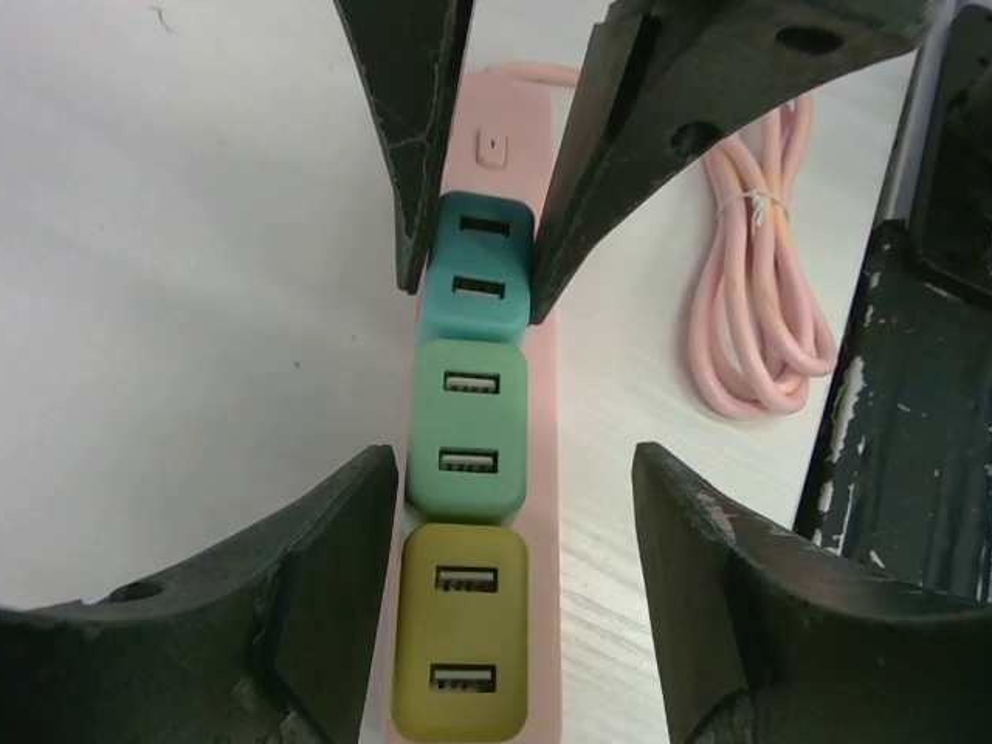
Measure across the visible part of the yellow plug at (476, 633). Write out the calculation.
Physical size ≈ 2.5 cm
Endpoints: (397, 633), (527, 633)
Size in pixels = 527 - 397 = 130 px
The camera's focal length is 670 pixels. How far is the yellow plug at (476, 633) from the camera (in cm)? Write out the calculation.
Distance = focal length * physical size / size in pixels = 670 * 2.5 / 130 = 12.9 cm
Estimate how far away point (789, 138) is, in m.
0.283
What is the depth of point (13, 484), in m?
0.191
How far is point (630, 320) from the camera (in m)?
0.249
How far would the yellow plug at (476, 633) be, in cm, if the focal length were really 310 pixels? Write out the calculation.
Distance = focal length * physical size / size in pixels = 310 * 2.5 / 130 = 6.0 cm
